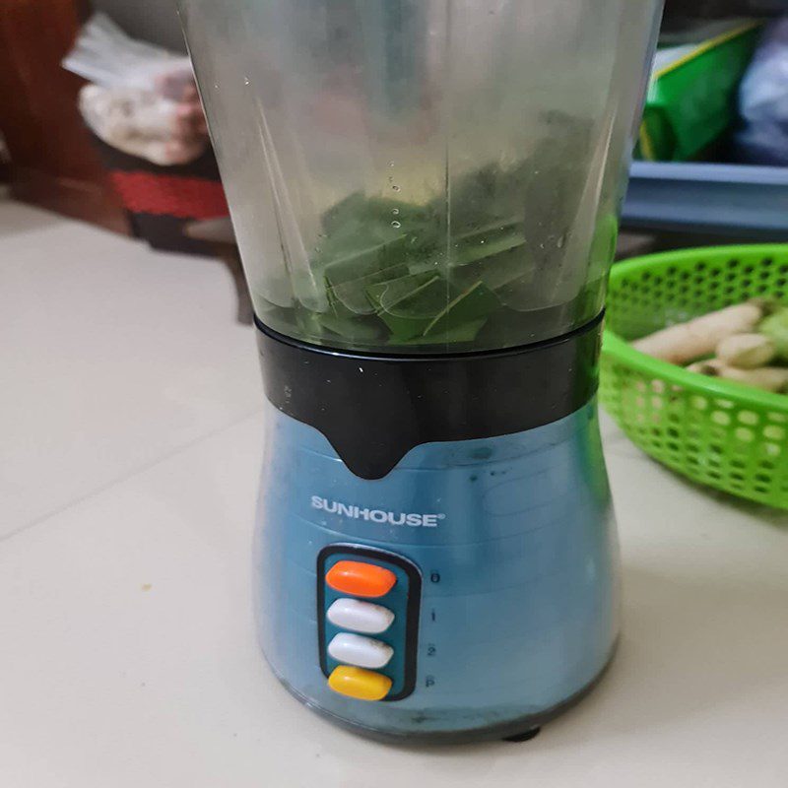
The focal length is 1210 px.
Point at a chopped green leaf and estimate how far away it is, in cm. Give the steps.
Position in the image: (464, 309)
Edge pixels: (424, 332), (493, 293)
Size in the image = √((493 - 424)² + (332 - 293)²) = 79 px
True size ≈ 3.4 cm
Depth = focal length × true size / size in the image = 1210 × 3.4 / 79 = 52.1 cm
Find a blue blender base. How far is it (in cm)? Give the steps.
Position in the image: (461, 566)
Edge pixels: (257, 563), (618, 584)
Size in the image = √((618 - 257)² + (584 - 563)²) = 362 px
True size ≈ 16.1 cm
Depth = focal length × true size / size in the image = 1210 × 16.1 / 362 = 53.8 cm
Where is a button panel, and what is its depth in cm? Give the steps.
Position in the image: (364, 619)
Edge pixels: (359, 546), (376, 699)
Size in the image = √((376 - 359)² + (699 - 546)²) = 154 px
True size ≈ 6.8 cm
Depth = focal length × true size / size in the image = 1210 × 6.8 / 154 = 53.4 cm
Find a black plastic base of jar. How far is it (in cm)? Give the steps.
Position in the image: (426, 391)
Edge pixels: (270, 400), (595, 382)
Size in the image = √((595 - 270)² + (400 - 382)²) = 325 px
True size ≈ 13.8 cm
Depth = focal length × true size / size in the image = 1210 × 13.8 / 325 = 51.4 cm
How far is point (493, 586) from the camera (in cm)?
53.0
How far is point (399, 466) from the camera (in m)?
0.514
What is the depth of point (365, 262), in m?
0.512
